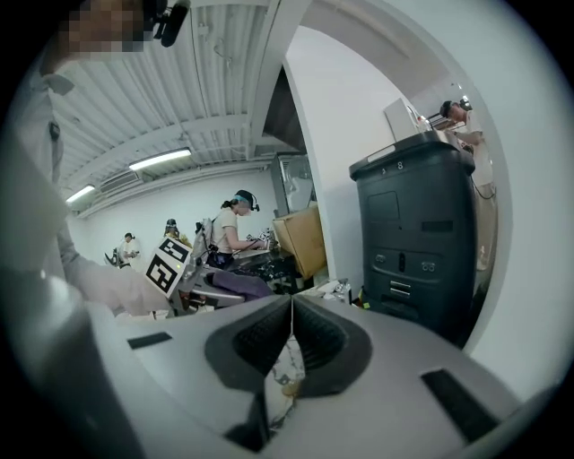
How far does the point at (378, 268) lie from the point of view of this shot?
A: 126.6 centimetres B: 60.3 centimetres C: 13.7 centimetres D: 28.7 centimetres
B
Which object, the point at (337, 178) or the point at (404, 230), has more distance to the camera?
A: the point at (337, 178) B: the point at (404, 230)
A
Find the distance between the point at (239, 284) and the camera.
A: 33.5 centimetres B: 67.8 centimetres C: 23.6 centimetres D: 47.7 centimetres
C
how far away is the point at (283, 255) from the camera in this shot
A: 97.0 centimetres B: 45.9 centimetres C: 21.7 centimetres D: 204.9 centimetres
A
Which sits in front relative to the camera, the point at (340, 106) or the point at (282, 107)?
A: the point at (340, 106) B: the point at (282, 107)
A
